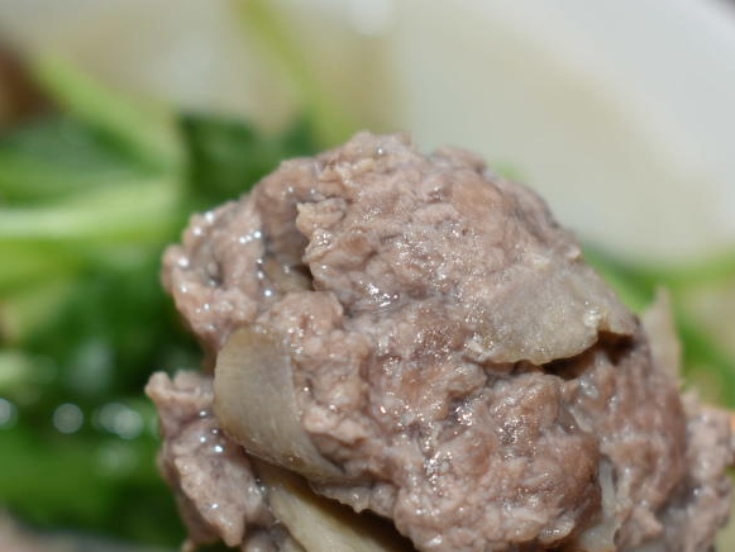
camera-to-piece of cooked meat at pixel (432, 376) distance = 141mm
range to the spot at pixel (444, 250) = 143mm
lens-to-spot at pixel (617, 504) distance = 150mm
the spot at pixel (652, 465) depth = 152mm
